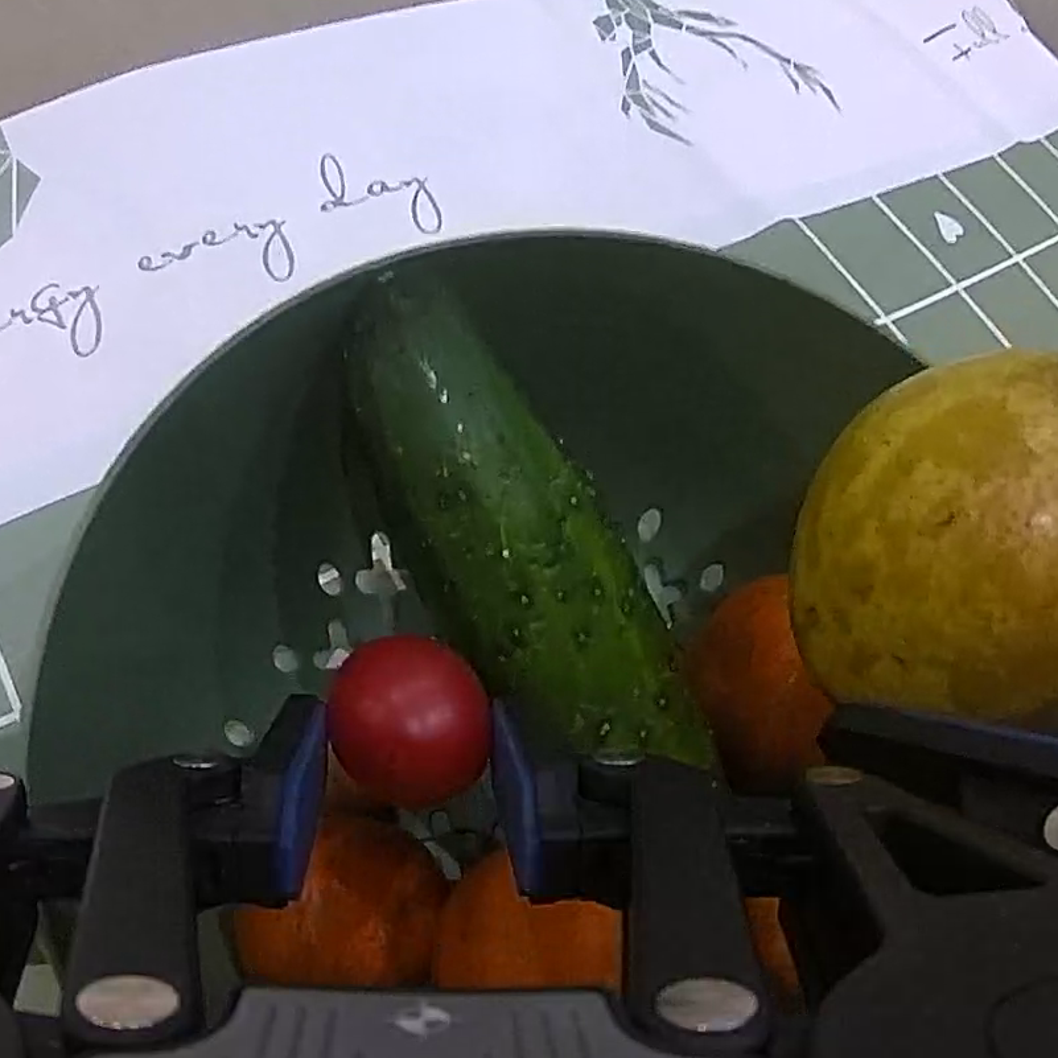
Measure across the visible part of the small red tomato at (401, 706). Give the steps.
Physical size: about 2.8 cm
Edge pixels: (369, 642), (448, 800)
Size in pixels = sqrt((448 - 369)^2 + (800 - 642)^2) = 177 px
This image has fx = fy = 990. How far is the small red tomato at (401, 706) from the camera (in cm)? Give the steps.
Distance from the camera = focal length * physical size / size in pixels = 990 * 2.8 / 177 = 15.7 cm
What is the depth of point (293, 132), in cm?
31.7
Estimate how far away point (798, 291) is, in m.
0.19
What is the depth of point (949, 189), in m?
0.35
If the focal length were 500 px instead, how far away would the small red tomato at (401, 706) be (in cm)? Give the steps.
Distance from the camera = focal length * physical size / size in pixels = 500 * 2.8 / 177 = 7.9 cm
